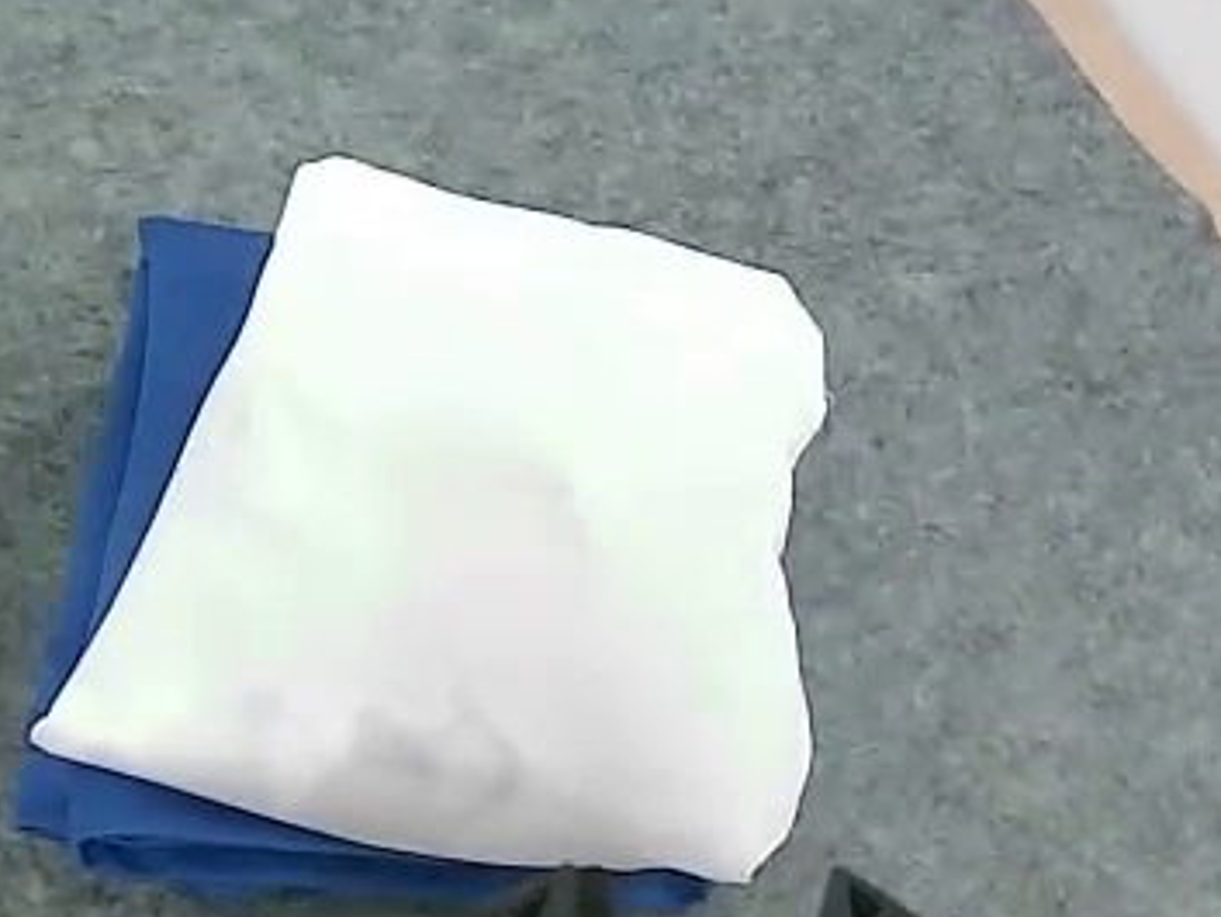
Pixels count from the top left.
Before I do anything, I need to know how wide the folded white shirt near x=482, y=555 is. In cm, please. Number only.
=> 12.0
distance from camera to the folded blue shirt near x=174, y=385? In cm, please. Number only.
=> 30.9
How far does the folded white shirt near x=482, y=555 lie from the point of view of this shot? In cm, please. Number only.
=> 29.7
